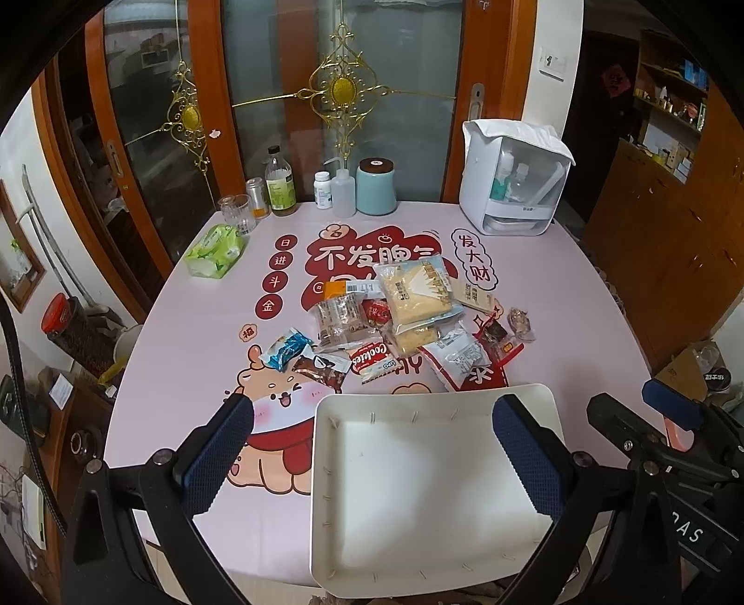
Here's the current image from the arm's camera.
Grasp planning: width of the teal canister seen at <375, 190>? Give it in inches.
around 3.7 in
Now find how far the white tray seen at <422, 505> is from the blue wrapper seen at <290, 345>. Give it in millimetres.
around 311 mm
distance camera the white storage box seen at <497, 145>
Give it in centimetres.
around 48.8 cm
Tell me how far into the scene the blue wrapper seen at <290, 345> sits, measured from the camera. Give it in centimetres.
around 44.8 cm
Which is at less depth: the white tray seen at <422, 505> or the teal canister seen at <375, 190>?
the white tray
